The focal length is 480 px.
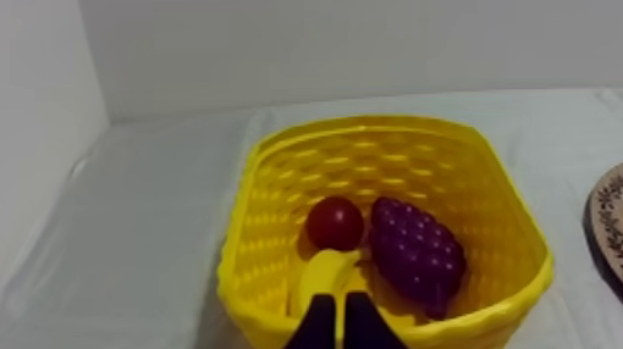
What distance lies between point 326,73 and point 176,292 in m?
0.404

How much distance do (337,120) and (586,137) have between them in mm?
352

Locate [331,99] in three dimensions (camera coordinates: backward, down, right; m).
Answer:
(-0.700, -0.112, 0.030)

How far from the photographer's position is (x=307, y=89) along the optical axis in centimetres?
69.5

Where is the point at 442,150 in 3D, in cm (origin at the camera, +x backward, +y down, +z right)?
(-38.8, -2.1, 11.0)

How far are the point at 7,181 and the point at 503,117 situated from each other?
2.037 ft

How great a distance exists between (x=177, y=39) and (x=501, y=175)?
52.1 cm

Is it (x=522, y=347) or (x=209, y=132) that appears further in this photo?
(x=209, y=132)

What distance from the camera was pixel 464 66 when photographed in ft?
2.192

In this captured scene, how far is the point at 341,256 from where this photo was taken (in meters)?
0.386

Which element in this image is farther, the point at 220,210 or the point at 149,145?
the point at 149,145

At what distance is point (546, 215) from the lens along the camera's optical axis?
1.372 ft

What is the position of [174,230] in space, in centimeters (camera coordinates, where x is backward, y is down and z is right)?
(-47.7, 5.7, -14.3)

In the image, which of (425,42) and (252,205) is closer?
(252,205)

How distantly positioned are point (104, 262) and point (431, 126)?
0.346 metres

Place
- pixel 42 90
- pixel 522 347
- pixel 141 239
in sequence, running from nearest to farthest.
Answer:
pixel 522 347 → pixel 141 239 → pixel 42 90

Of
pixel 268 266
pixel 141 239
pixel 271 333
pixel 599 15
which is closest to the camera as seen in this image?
pixel 271 333

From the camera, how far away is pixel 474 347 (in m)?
0.228

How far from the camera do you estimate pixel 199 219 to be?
1.600ft

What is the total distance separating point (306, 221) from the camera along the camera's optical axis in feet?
1.336

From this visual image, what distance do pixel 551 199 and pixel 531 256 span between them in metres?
0.223

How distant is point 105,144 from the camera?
0.681 meters

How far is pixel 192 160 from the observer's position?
1.955ft
